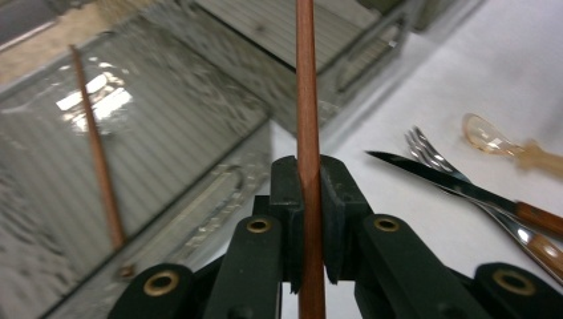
In this image, the depth of the reddish wooden chopstick @ (306, 85) is roughly 10.7 centimetres.
Seen from the camera, the surface at (336, 128) lies at a depth of 24.7 centimetres.
Relative to the camera, the surface at (517, 29) is deeper than the surface at (93, 247) by 9.6 centimetres.
In camera coordinates, the surface at (300, 243) has a depth of 7.7 centimetres.
In this image, the depth of the surface at (79, 239) is roughly 20.5 centimetres.
Between the surface at (356, 233) and the surface at (527, 140), the nearer to the camera turns out to be the surface at (356, 233).
From the surface at (300, 243) to the surface at (336, 128) it is 18.1 centimetres.
